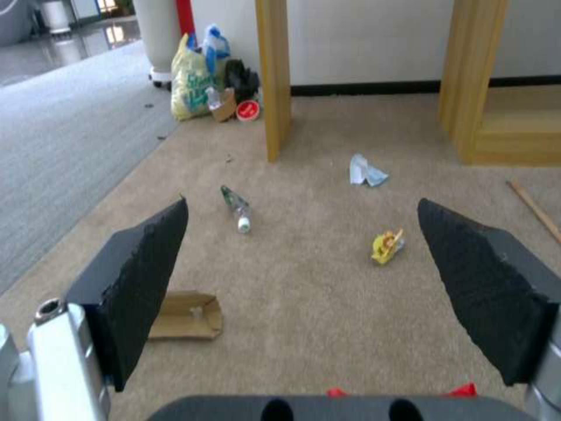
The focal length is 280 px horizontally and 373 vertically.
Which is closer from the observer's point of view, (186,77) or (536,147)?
(536,147)

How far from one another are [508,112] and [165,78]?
74.53 inches

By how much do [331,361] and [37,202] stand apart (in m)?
1.14

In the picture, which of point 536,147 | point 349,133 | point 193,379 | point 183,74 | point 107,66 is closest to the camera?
point 193,379

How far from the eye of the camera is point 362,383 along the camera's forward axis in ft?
1.57

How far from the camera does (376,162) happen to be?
39.29 inches

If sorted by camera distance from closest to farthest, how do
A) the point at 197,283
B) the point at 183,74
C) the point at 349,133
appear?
the point at 197,283, the point at 349,133, the point at 183,74

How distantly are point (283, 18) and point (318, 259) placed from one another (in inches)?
32.38

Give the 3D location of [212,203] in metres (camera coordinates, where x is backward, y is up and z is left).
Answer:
(-0.911, 0.016, 0.220)

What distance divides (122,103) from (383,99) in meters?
1.62

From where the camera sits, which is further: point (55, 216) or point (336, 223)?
point (55, 216)

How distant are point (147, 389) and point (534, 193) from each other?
3.424ft

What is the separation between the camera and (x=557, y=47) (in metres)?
1.24

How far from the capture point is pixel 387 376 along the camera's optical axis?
48.2cm

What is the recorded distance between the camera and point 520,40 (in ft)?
4.15

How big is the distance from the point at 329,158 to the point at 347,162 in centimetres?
7.1

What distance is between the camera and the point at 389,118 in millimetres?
1261

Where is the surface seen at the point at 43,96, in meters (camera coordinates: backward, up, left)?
(-2.191, 0.666, 1.861)

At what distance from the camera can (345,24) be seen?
1.42 metres

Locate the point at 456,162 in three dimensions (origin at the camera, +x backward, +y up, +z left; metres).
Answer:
(-0.945, 0.121, -0.597)

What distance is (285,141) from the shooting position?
3.932ft

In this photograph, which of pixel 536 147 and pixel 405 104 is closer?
pixel 536 147

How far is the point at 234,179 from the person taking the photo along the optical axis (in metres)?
1.01
